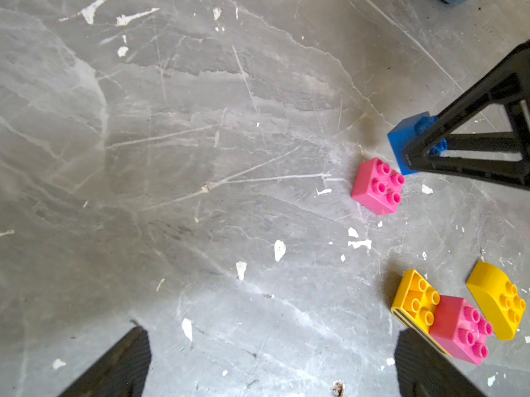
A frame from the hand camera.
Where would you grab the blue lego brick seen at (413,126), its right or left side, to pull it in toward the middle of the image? left
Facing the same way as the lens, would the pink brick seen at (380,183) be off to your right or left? right
